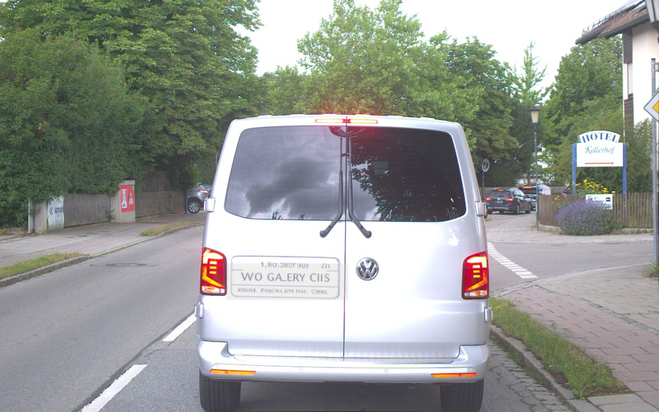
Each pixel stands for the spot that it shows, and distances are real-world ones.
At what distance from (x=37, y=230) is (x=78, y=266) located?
40.3ft

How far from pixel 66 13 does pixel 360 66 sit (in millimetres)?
35374

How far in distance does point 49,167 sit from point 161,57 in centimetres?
1245

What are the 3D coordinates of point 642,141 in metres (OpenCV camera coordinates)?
(10.94, -2.09, 40.82)

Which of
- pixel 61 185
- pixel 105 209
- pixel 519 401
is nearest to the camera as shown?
pixel 519 401

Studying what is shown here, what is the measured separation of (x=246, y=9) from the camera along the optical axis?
50243 millimetres

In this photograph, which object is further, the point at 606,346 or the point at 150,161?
the point at 150,161

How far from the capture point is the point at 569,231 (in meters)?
33.5

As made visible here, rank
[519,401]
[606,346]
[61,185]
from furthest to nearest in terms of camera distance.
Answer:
[61,185]
[606,346]
[519,401]

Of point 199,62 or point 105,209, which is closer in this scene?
point 105,209

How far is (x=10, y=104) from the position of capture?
105ft

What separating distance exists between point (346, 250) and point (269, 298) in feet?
1.76

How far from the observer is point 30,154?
107ft

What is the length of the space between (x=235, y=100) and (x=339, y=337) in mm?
39955

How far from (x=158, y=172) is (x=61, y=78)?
14.2 meters

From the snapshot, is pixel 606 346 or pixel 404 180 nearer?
pixel 404 180

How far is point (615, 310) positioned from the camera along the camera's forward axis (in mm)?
13419

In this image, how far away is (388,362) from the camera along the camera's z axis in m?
6.95

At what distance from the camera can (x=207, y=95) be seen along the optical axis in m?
46.4

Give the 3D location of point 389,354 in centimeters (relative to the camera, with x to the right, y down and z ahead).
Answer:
(36, 89, 692)

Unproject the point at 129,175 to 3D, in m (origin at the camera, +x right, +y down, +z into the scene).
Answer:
(-7.21, -0.93, 42.92)

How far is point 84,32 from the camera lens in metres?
39.9

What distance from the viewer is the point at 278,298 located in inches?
274
